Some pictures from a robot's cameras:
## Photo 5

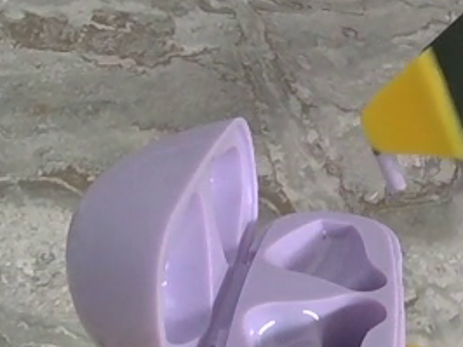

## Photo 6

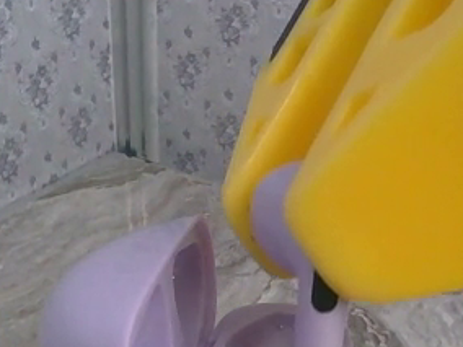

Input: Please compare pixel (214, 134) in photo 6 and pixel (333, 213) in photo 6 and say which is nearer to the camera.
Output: Pixel (333, 213) in photo 6.
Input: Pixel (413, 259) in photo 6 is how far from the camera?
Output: 6.6 cm.
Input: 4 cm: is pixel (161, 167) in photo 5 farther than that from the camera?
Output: Yep.
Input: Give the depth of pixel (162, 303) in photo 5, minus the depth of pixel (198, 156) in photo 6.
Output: -78.0 cm.
